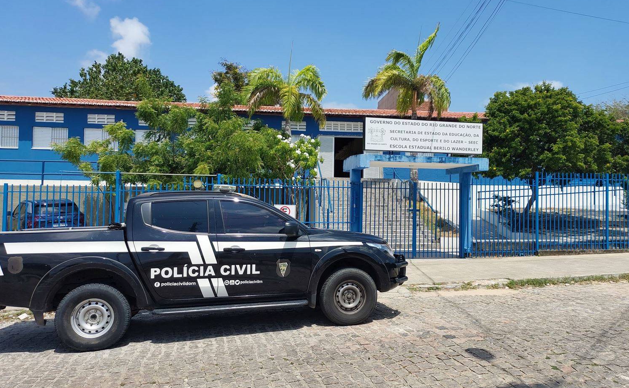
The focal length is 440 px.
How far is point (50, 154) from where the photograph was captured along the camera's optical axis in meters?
21.1

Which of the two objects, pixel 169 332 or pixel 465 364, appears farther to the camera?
pixel 169 332

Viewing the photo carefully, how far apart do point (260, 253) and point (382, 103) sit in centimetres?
2863

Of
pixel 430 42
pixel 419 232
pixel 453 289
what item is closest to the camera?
pixel 453 289

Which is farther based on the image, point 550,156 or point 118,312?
point 550,156

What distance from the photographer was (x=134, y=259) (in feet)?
17.0

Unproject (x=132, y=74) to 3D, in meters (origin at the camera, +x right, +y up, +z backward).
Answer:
(-13.75, 9.00, -32.90)

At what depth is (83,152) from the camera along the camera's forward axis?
13.2 m

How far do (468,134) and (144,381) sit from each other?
9.79m

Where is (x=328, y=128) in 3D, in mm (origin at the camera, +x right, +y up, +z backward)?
(725, 3381, -22366)

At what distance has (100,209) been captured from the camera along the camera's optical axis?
44.2 feet

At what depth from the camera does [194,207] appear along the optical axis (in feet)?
18.6

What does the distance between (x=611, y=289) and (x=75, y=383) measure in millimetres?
9109

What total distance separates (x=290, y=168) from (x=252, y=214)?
8025mm

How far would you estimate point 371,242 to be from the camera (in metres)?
6.14

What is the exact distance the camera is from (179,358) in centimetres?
488

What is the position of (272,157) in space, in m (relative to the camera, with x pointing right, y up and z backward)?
(-1.29, 1.14, -13.49)

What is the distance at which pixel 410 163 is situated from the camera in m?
11.3

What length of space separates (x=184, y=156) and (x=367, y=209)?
269 inches

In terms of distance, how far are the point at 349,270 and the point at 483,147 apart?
11622 mm

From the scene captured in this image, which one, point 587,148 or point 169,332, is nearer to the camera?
point 169,332

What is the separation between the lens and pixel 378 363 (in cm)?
458

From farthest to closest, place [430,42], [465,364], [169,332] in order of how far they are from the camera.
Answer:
[430,42], [169,332], [465,364]
